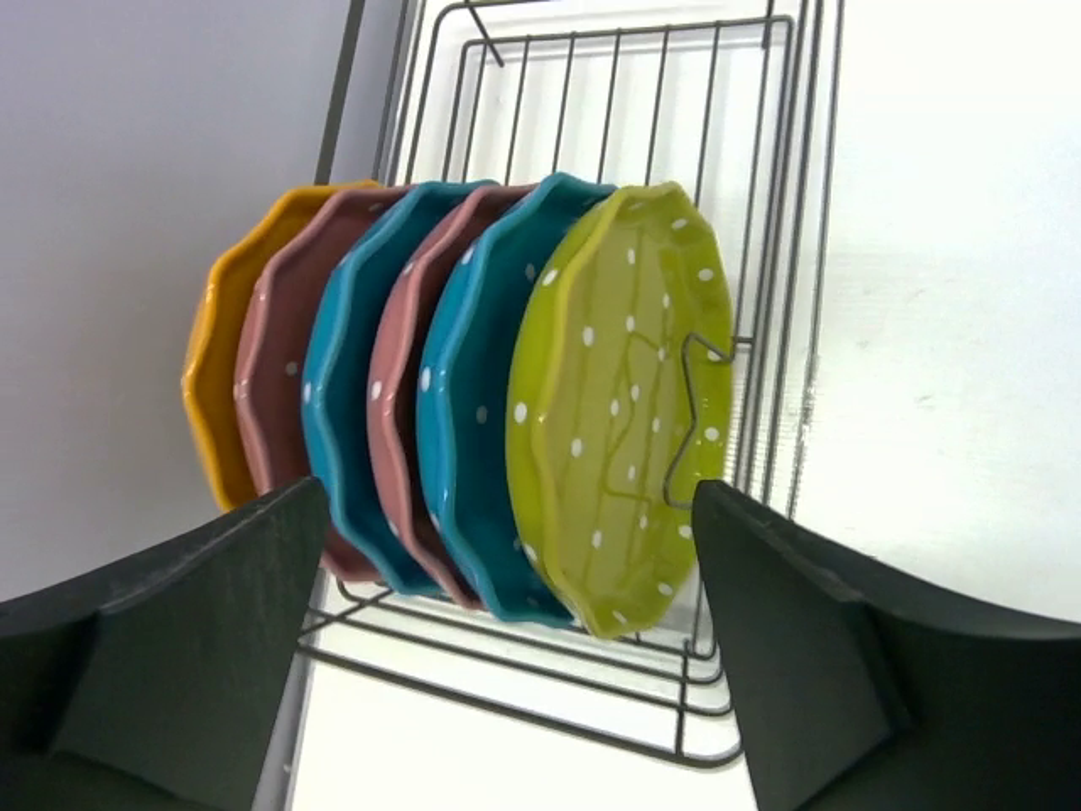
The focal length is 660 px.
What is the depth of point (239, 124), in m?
0.375
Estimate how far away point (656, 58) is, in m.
0.420
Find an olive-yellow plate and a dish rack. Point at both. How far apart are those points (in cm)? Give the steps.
Olive-yellow plate: pixel (598, 404), depth ≈ 26.1 cm
Dish rack: pixel (711, 97), depth ≈ 40.6 cm
Difference across the image ≈ 21.1 cm
Depth difference = 40.6 − 26.1 = 14.5 cm
Distance = √(difference across the image² + depth difference²) = √(21.1² + 14.5²) = 25.6 cm
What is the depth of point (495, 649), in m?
0.406
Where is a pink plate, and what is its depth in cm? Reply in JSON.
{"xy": [414, 296], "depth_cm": 23.3}
